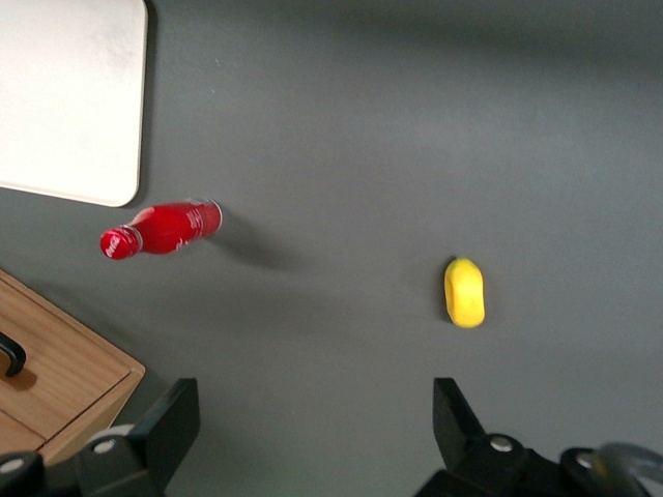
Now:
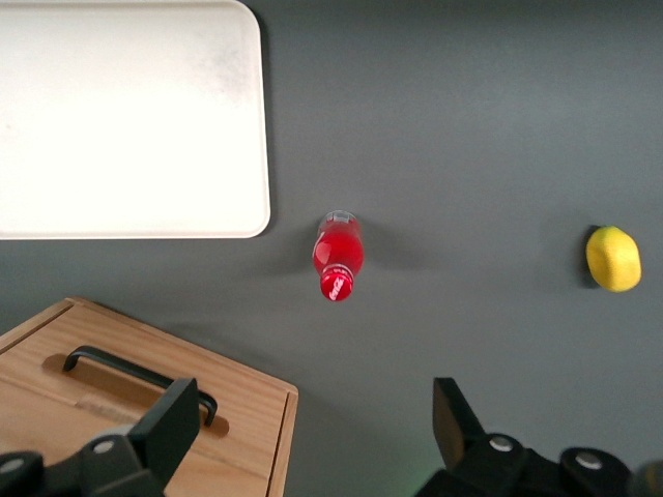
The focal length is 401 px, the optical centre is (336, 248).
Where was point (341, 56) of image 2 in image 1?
[221, 49]
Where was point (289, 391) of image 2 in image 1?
[134, 370]
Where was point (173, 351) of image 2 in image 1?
[23, 305]
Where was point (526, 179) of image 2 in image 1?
[389, 198]
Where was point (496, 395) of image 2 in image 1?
[346, 418]
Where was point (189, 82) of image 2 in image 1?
[80, 50]
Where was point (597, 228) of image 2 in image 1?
[454, 259]
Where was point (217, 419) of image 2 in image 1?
[25, 373]
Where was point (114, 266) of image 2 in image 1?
out of view
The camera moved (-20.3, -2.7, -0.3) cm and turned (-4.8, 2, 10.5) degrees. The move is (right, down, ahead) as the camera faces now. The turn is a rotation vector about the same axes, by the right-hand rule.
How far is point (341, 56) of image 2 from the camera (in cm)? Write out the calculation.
In image 1: (221, 49)
Lens distortion: small
Without the rotation = (221, 49) rotated by (4.8, -2, -10.5) degrees = (160, 30)
Shift in x = 160 − 341 = -181 px
Pixels from centre = 160 − 336 = -176 px
Depth = (focal length × move right − pixels from centre × move ahead) ÷ shift = (401 × (-20.3) − (-176) × (-0.3)) ÷ (-181) = (-8140.3 − 52.8) ÷ (-181) = -8193.1 ÷ (-181) = 45.3 cm
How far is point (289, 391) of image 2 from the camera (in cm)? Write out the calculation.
In image 1: (134, 370)
Lens distortion: small
Without the rotation = (134, 370) rotated by (4.8, -2, -10.5) degrees = (144, 371)
Shift in x = 144 − 289 = -145 px
Pixels from centre = 144 − 336 = -192 px
Depth = (focal length × move right − pixels from centre × move ahead) ÷ shift = (401 × (-20.3) − (-192) × (-0.3)) ÷ (-145) = (-8140.3 − 57.6) ÷ (-145) = -8197.9 ÷ (-145) = 56.5 cm
